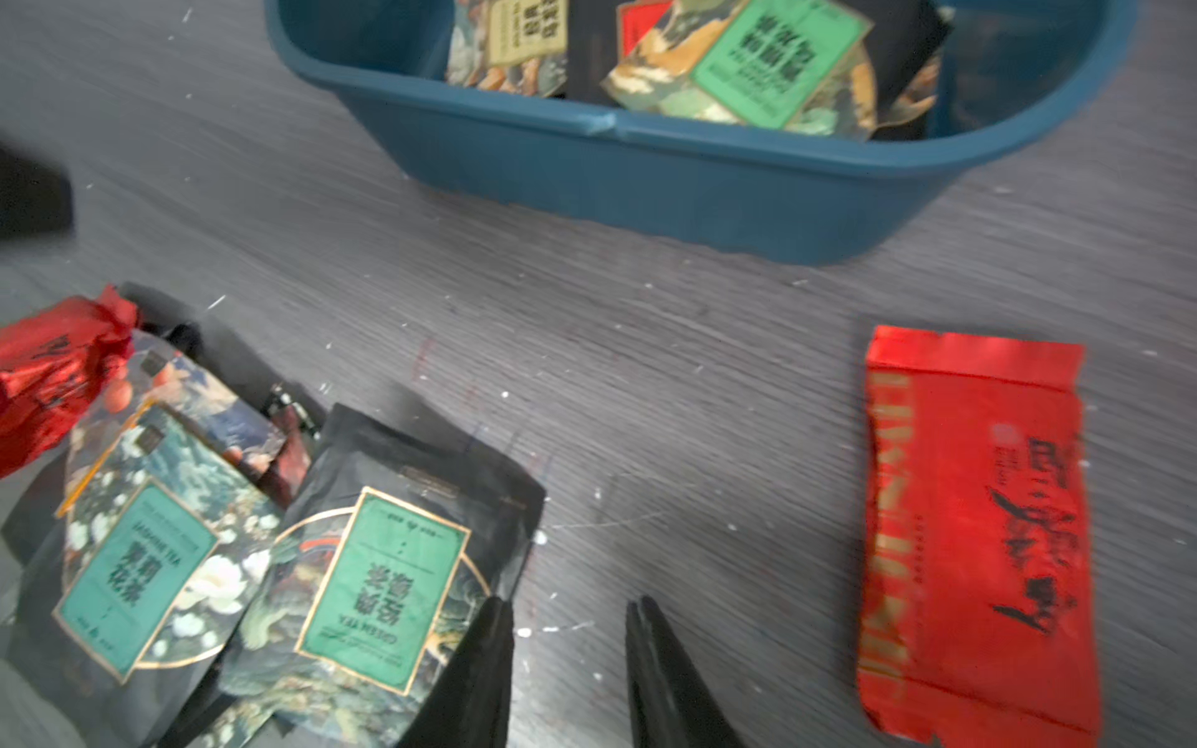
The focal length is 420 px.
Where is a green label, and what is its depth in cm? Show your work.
Pixel: (384, 588)
Endpoints: (330, 568), (438, 613)
Apparent size = √((438 - 330)² + (613 - 568)²) = 117 px
Physical size ≈ 3.6 cm
Depth = focal length × physical size / apparent size = 420 × 3.6 / 117 = 12.9 cm
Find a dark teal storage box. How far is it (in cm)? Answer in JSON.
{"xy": [779, 196], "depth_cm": 11.3}
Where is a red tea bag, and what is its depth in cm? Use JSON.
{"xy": [979, 661], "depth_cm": 10.8}
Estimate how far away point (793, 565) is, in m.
0.129
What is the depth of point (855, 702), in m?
0.118
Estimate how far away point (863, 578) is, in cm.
12.5
